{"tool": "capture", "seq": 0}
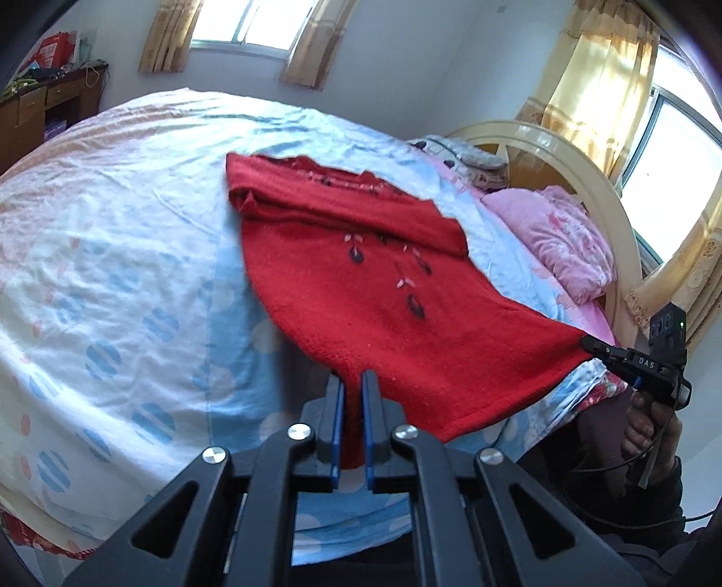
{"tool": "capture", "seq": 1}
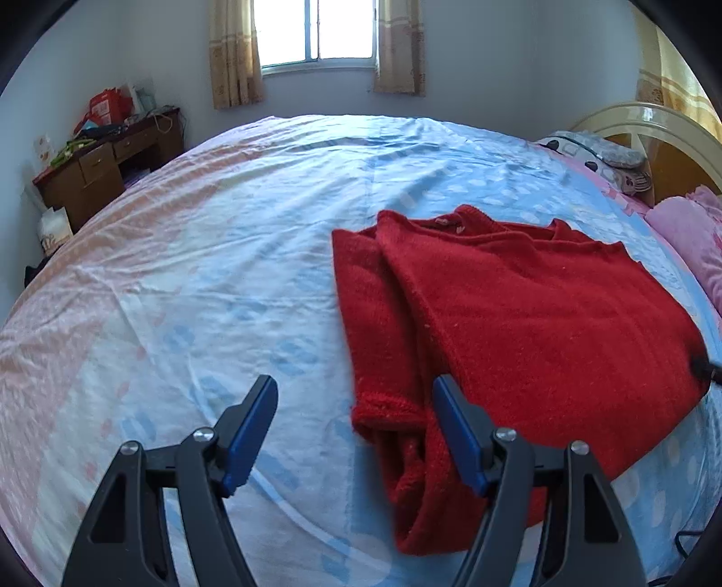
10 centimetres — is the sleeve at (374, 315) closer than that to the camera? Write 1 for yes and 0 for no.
0

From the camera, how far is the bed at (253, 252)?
It's 22.6 centimetres away.

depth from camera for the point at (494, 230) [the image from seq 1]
24.5 centimetres or so.

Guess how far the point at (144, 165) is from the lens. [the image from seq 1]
Estimated at 135.6 centimetres.

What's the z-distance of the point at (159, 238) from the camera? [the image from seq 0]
Roughly 20.3 centimetres.

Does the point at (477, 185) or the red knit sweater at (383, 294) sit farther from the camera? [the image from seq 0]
I think the point at (477, 185).

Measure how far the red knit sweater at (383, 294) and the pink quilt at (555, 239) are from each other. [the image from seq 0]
That's roughly 81.2 centimetres.

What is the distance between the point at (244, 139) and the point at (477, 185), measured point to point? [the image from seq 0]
I get 114.4 centimetres.

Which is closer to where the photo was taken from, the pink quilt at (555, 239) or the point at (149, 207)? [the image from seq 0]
Pretty sure it's the point at (149, 207).

